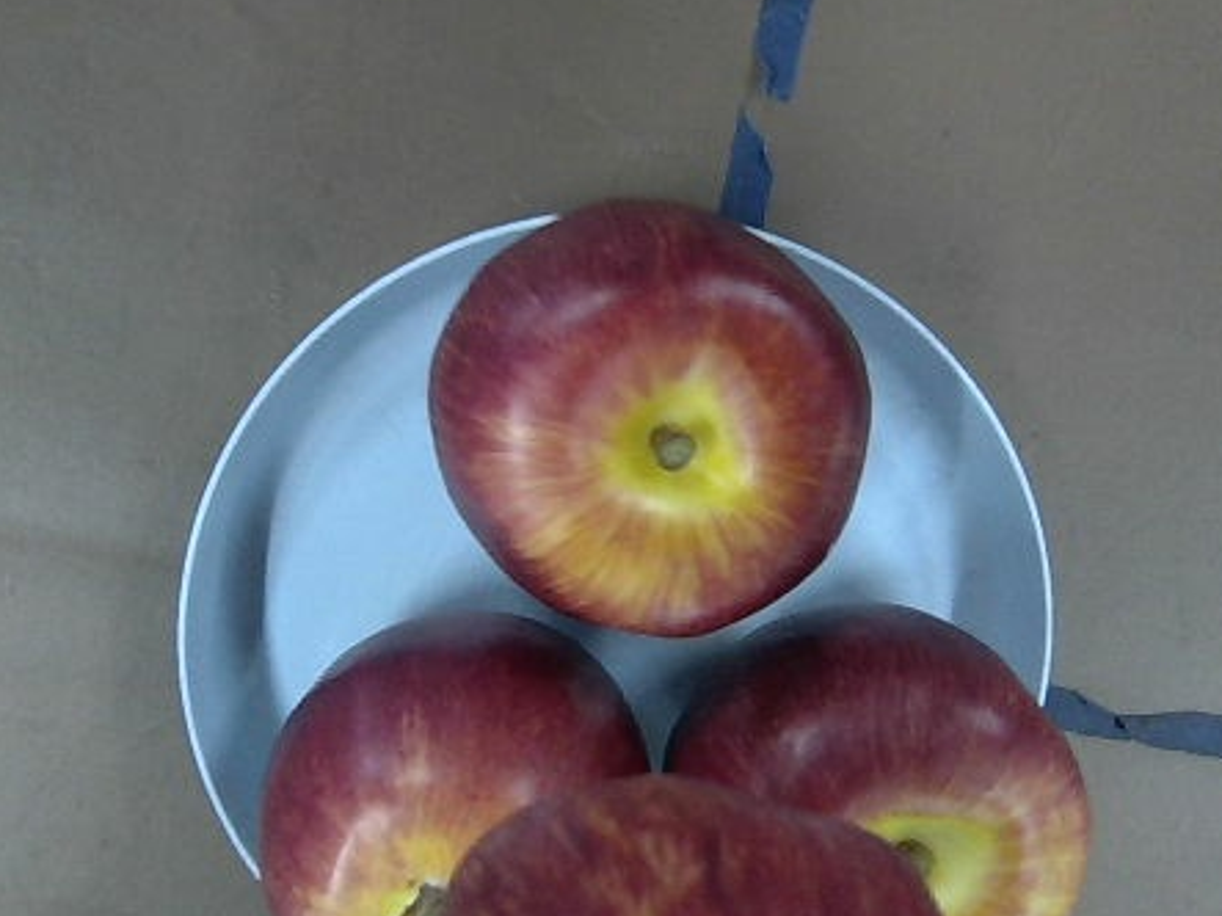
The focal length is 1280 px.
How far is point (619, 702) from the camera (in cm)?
25.1
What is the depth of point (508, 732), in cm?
22.9
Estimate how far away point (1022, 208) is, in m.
0.270
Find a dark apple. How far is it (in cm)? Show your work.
Pixel: (652, 390)
Edge pixels: (493, 260), (805, 572)
Size in the image = sqrt((805 - 493)^2 + (572 - 260)^2) = 441 px
Real size ≈ 7.6 cm
Depth = focal length * real size / size in the image = 1280 * 7.6 / 441 = 22.1 cm
